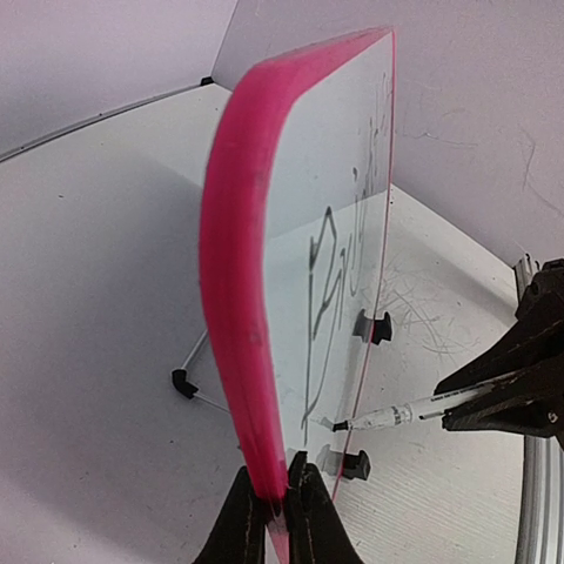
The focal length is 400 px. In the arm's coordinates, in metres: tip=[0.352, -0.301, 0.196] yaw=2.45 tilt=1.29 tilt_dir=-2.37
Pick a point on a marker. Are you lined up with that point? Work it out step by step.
Marker: at (425, 408)
Spot straight below the gripper: (182, 553)
Offset right in the picture: about 0.078 m
Offset up in the picture: about 0.047 m
Picture right, in the arm's axes = (cos(yaw), sin(yaw)) = (cos(2.45), sin(2.45)) = (-0.770, 0.638)
Picture up, in the arm's axes = (-sin(yaw), cos(yaw)) = (-0.638, -0.770)
Move = offset right * picture right + offset up * picture up = 0.078 * (-0.770, 0.638) + 0.047 * (-0.638, -0.770) = (-0.090, 0.014) m
Goal = tip + move = (0.352, -0.301) + (-0.090, 0.014) = (0.262, -0.287) m
Distance to move = sqrt((-0.090)^2 + 0.014^2) = 0.091 m
Lined up (within 0.02 m)? 0.091 >= 0.02, so no
